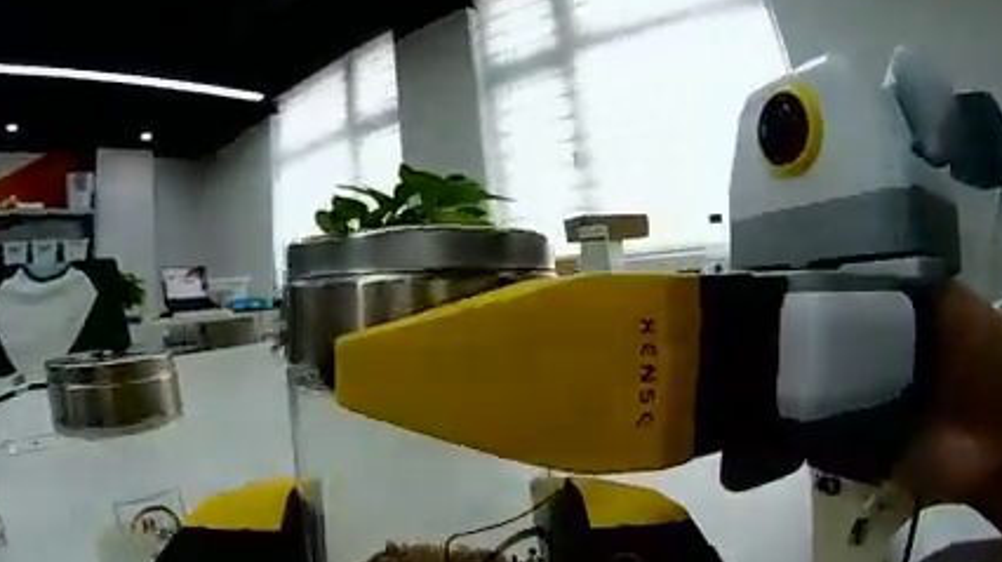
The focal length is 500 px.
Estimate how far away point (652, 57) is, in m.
2.136
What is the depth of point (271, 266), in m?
4.359
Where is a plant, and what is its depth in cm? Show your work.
Location: (426, 198)
Opposite edges: (333, 202), (488, 192)
Size in the image = √((488 − 333)² + (202 − 192)²) = 155 px
Physical size ≈ 30.8 cm
Distance = focal length × physical size / size in the image = 500 × 30.8 / 155 = 99.4 cm
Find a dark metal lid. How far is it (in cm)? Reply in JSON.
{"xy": [426, 248], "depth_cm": 7.6}
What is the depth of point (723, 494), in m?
0.232
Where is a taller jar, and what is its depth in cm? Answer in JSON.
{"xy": [426, 546], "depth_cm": 7.6}
